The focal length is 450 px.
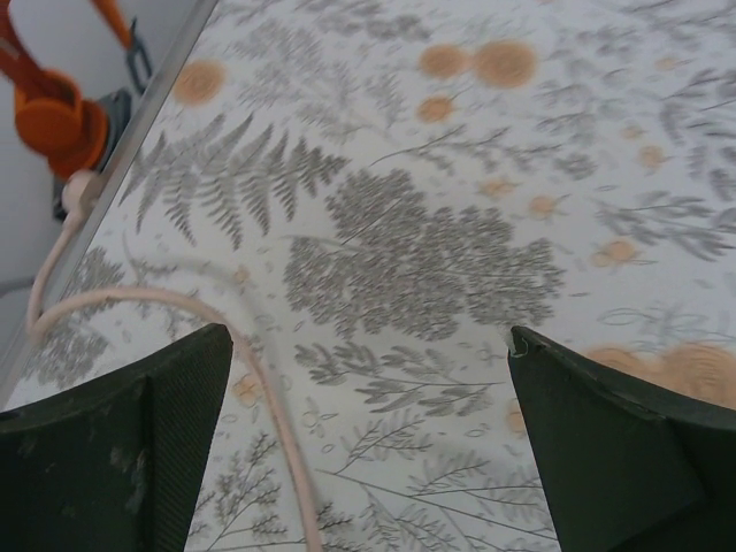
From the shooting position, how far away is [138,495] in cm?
9.2

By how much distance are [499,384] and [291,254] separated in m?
0.140

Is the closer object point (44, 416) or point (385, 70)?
point (44, 416)

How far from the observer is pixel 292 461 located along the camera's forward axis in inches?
9.18

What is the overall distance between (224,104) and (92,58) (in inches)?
4.88

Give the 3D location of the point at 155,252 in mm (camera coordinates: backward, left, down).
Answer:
(-290, 135, -16)

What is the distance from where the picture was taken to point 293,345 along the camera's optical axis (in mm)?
255

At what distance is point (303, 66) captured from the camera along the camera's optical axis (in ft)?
1.051

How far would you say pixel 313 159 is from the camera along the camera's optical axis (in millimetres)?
294

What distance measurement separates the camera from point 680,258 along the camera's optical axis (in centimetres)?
23.7

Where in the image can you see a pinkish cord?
(270, 403)

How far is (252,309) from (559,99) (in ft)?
0.752

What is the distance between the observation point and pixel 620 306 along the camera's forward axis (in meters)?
0.234

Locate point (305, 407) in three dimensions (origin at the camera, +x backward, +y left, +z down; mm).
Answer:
(-244, 32, 71)

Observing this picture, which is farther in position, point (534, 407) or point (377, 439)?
point (377, 439)

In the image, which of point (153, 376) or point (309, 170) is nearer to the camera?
point (153, 376)

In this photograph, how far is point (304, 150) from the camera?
29.7 cm

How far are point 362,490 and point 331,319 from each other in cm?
9.1
